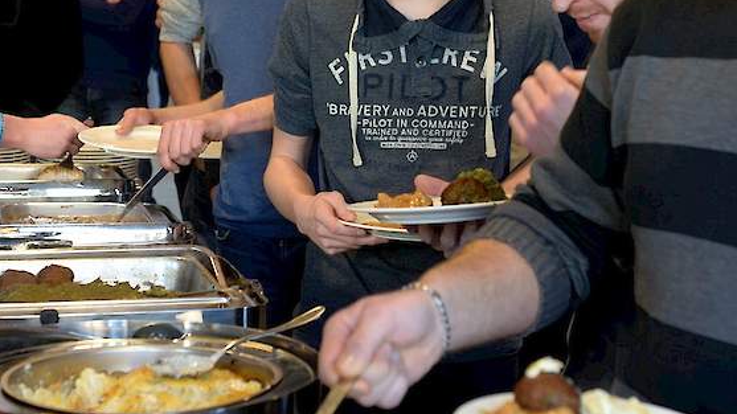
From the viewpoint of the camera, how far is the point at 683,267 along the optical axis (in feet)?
4.09

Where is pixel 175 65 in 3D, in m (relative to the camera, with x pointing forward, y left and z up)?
(3.35, 0.44, 0.32)

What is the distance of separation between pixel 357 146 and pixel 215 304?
0.45 metres

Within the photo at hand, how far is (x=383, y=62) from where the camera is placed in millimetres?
2111

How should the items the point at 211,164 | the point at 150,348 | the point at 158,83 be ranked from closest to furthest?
1. the point at 150,348
2. the point at 211,164
3. the point at 158,83

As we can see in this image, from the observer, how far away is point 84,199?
266cm

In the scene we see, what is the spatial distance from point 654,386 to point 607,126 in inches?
9.3

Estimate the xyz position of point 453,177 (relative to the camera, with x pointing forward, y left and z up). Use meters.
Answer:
(2.13, -0.12, 0.04)

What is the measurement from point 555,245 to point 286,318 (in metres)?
1.31

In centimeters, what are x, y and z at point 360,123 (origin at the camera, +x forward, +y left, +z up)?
(213, 1, 12)

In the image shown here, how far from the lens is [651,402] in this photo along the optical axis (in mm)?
1290

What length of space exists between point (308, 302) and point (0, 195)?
733 mm

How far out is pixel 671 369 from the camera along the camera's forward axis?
1266 millimetres

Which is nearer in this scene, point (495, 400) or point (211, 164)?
point (495, 400)

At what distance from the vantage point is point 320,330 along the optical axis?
2349 mm

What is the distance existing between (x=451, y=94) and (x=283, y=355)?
2.14 feet

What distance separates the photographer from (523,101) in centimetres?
164

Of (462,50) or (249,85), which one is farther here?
(249,85)

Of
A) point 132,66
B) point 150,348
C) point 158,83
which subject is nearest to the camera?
point 150,348

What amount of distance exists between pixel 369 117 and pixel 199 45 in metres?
3.19

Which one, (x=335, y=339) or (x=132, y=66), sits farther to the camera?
(x=132, y=66)

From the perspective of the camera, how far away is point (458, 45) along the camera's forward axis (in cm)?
210

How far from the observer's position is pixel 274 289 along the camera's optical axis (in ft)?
8.64
